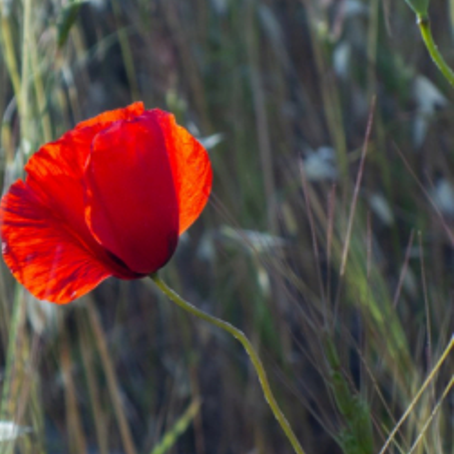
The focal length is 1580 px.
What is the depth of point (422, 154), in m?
0.845
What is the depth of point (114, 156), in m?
0.385
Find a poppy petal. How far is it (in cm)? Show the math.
Pixel: (58, 217)
Edges: (42, 299), (75, 127)
Size in the image = sqrt((75 - 42)^2 + (299 - 127)^2) = 175 px
True size: about 4.4 cm
Depth = focal length * true size / size in the image = 1580 * 4.4 / 175 = 39.7 cm
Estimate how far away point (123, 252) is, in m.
0.392
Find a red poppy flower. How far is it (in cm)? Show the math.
Pixel: (104, 203)
Edges: (9, 268), (194, 138)
Size in the image = sqrt((194 - 9)^2 + (268 - 138)^2) = 226 px
True size: about 5.6 cm
Depth = focal length * true size / size in the image = 1580 * 5.6 / 226 = 39.2 cm
